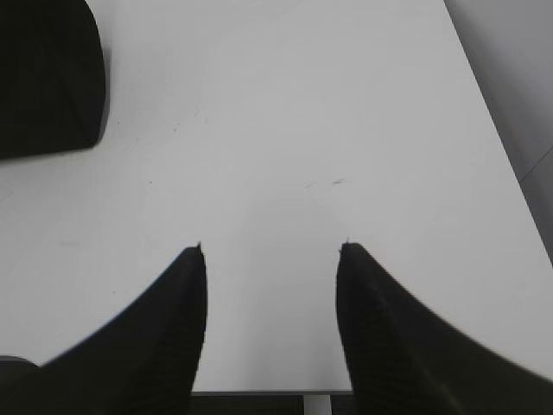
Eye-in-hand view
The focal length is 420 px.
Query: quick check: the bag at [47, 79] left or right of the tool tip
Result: left
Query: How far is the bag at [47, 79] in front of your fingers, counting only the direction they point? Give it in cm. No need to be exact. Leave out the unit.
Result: 26
